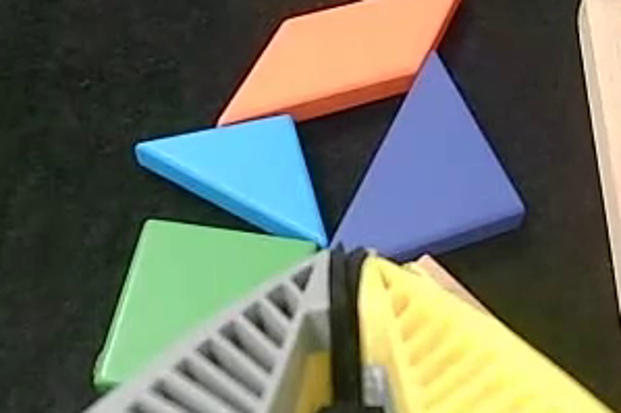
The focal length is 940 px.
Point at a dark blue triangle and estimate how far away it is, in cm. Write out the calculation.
Location: (433, 179)
Opposite edges: (380, 147), (521, 222)
Span in pixels = sqrt((521 - 380)^2 + (222 - 147)^2) = 160 px
Physical span: about 3.3 cm
Distance from the camera = focal length * physical span / span in pixels = 940 * 3.3 / 160 = 19.4 cm
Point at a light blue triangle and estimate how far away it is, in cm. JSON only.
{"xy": [248, 179], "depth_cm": 19.0}
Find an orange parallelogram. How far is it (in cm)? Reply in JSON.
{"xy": [352, 48], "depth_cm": 21.3}
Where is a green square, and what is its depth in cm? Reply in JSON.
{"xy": [179, 287], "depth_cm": 17.5}
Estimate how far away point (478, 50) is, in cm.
22.6
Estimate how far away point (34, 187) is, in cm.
19.4
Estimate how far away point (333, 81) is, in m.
0.21
